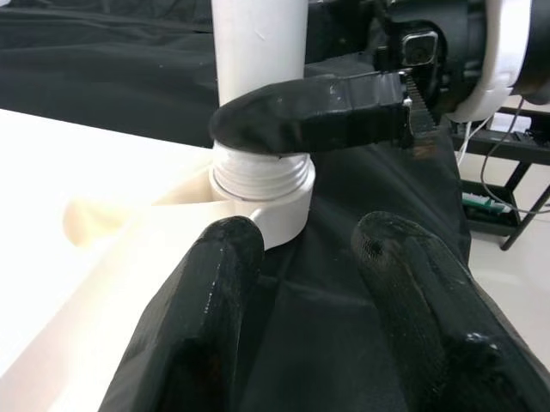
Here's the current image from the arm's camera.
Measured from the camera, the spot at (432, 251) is 7.1cm away.
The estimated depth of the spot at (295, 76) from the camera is 15.6cm.
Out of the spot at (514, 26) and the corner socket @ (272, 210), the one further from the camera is the corner socket @ (272, 210).
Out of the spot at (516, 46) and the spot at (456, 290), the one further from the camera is the spot at (516, 46).
